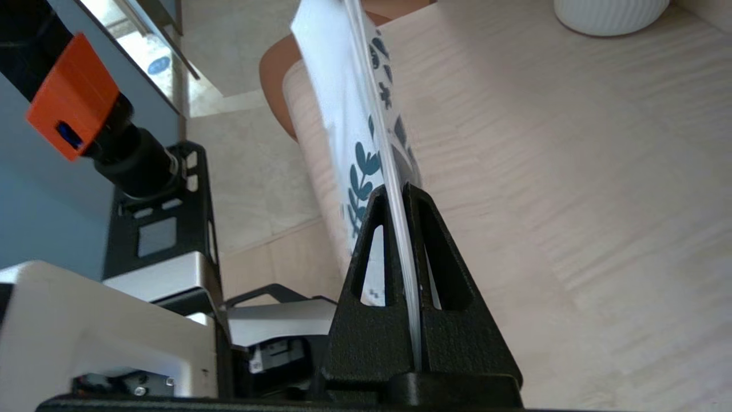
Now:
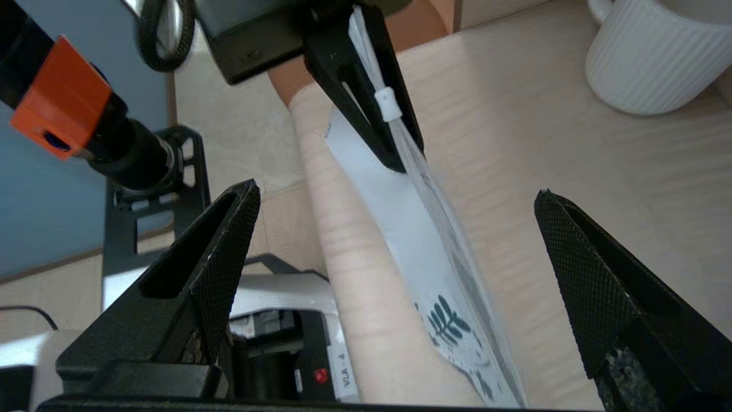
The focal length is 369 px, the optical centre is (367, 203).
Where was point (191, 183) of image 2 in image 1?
[193, 189]
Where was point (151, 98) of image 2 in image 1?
hidden
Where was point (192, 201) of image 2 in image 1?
[193, 203]
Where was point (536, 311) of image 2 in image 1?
[538, 211]
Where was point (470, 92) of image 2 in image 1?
[450, 44]
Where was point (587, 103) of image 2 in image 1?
[562, 36]
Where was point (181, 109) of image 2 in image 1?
hidden
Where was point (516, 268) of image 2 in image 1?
[512, 177]
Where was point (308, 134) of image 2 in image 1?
[300, 98]
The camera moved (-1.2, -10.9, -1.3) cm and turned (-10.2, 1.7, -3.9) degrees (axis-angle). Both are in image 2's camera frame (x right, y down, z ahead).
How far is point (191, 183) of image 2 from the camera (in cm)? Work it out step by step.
Match in image 1: (193, 189)
Lens distortion: small
With the camera's turn undone = (193, 189) rotated by (10.2, -1.7, 3.9) degrees = (178, 109)
Shift in y = 109 - 183 = -74 px
Pixels from centre = 109 - 203 = -94 px
Depth = (focal length × move down - pixels from centre × move ahead) / shift = (369 × (-10.9) - (-94) × (-1.3)) / (-74) = (-4022.1 - 122.2) / (-74) = -4144.3 / (-74) = 56.0 cm
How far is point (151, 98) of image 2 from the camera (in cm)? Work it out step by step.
Match in image 1: hidden, so can't triangulate
Estimated depth ≈ 141.5 cm
